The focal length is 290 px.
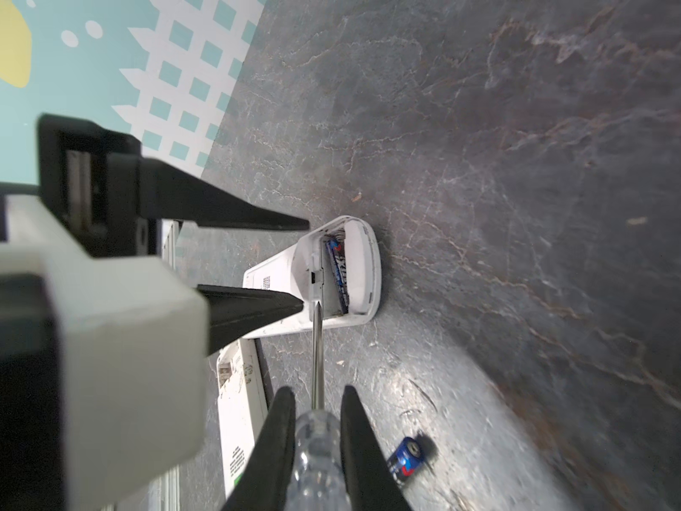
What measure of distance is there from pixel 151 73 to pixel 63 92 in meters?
0.137

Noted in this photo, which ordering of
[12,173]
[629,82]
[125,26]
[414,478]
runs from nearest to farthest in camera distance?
1. [629,82]
2. [414,478]
3. [125,26]
4. [12,173]

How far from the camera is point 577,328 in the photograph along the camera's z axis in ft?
0.315

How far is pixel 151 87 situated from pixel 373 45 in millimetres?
464

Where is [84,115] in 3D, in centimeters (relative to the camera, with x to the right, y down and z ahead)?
(-43.6, -22.4, 44.5)

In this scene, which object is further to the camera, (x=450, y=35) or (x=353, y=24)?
(x=353, y=24)

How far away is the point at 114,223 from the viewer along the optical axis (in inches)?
3.71

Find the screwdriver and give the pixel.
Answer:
(317,354)

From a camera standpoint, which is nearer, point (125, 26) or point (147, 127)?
point (125, 26)

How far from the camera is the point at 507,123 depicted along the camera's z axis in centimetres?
12.0

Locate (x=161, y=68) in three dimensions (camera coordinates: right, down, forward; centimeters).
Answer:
(-30.6, -29.7, 45.3)

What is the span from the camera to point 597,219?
9.6cm

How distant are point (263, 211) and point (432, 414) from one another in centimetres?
10.9

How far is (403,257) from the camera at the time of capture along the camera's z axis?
148 millimetres

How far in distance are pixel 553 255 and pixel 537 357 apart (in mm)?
32

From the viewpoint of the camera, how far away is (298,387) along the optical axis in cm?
19.4

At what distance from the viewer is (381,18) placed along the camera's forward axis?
0.191m

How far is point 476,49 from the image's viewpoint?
0.135 metres
